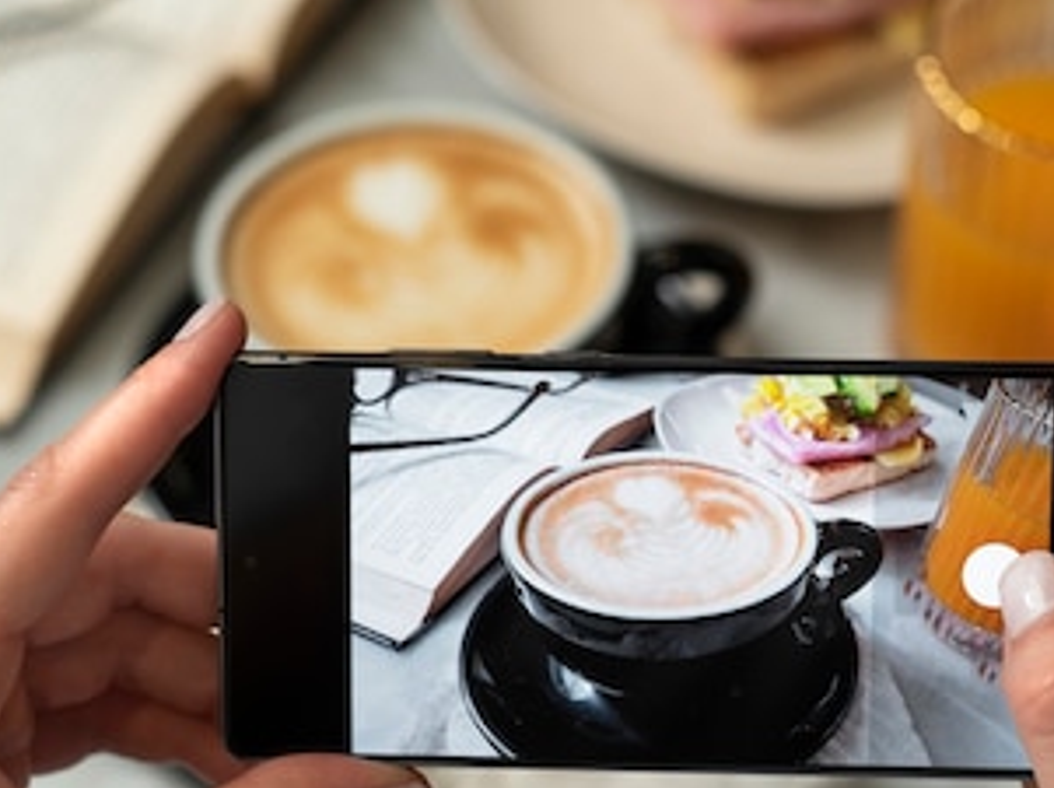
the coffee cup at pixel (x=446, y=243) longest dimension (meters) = 0.134
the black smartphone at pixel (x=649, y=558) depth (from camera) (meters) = 0.728
